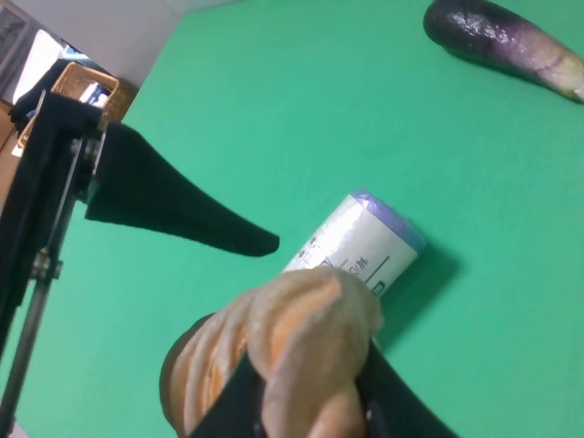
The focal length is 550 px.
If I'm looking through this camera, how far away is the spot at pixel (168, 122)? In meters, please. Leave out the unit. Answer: 0.732
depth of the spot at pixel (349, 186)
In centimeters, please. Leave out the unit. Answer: 48.1
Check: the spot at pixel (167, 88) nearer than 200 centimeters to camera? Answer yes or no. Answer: Yes
